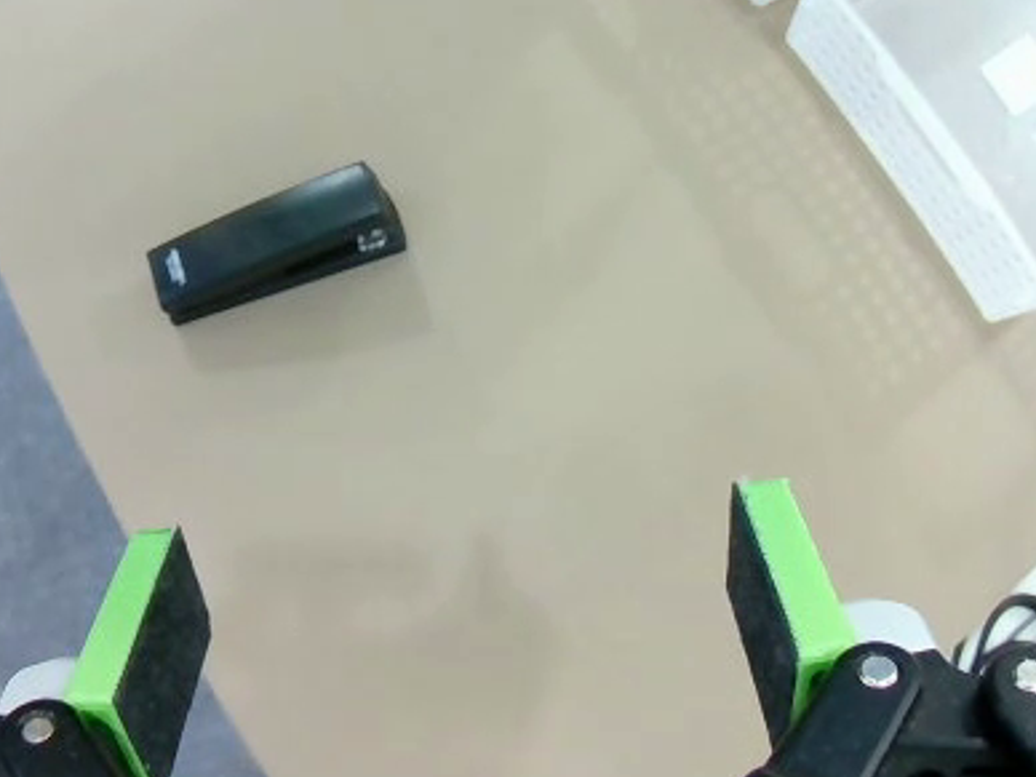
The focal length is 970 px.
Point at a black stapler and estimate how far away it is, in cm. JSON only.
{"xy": [335, 225], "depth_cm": 42.6}
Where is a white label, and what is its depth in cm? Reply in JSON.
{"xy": [1021, 73], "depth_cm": 48.5}
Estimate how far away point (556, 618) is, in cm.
41.6
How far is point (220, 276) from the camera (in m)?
0.43
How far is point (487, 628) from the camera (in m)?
0.42
